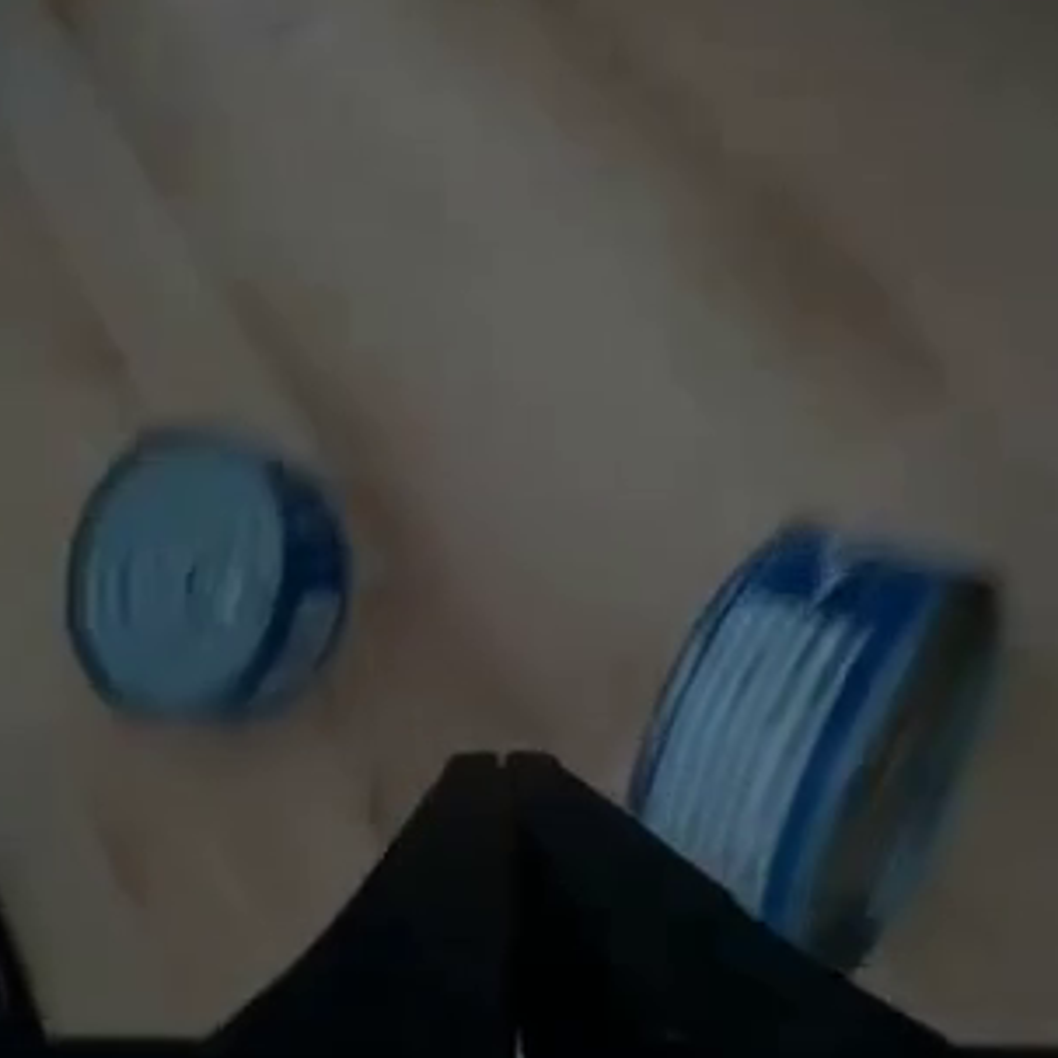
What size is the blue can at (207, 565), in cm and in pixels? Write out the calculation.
Actual size ≈ 8.1 cm
Endpoints: (207, 434), (207, 717)
Size in the image = 717 - 434 = 283 px
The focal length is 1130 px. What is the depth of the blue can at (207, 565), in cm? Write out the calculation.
Depth = focal length × actual size / size in the image = 1130 × 8.1 / 283 = 32.3 cm
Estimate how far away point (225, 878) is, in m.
0.34
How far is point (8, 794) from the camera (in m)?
0.40
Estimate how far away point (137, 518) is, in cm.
33.6
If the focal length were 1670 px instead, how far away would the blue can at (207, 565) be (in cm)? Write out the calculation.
Depth = focal length × actual size / size in the image = 1670 × 8.1 / 283 = 47.8 cm
